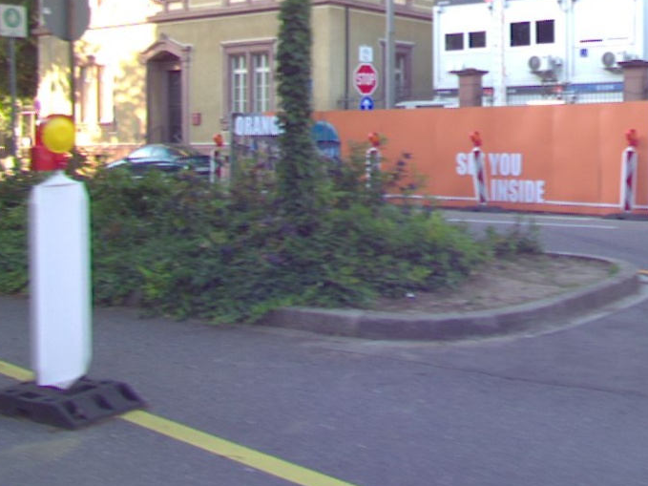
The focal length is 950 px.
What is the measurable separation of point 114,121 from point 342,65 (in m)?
11.7

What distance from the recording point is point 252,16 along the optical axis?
33.4 meters

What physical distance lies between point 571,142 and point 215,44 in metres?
20.6

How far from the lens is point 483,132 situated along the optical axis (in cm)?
1840

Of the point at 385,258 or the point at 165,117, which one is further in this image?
the point at 165,117

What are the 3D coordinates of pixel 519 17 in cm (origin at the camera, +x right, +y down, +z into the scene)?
(583, -657, 2788)

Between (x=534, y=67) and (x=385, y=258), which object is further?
(x=534, y=67)

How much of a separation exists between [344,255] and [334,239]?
0.40m

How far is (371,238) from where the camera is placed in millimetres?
7540

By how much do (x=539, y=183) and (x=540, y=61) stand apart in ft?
35.1

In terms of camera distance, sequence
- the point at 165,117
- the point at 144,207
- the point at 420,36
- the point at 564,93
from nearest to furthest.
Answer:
1. the point at 144,207
2. the point at 564,93
3. the point at 420,36
4. the point at 165,117

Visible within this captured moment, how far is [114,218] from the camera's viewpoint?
11.0 meters

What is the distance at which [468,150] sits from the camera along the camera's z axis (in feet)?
61.3

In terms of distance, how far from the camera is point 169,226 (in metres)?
10.0

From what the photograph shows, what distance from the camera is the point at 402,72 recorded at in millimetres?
33944

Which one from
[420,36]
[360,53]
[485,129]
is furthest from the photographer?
[420,36]

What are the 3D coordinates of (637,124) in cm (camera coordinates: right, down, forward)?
(532, -191, 1554)

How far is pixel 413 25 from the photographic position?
3403 centimetres

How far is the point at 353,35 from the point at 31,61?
18.1 metres

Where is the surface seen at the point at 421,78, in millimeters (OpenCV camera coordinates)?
(3499, -5795, 34502)

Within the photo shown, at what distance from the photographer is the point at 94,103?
133ft

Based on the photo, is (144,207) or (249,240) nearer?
(249,240)

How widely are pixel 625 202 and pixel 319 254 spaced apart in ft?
30.9
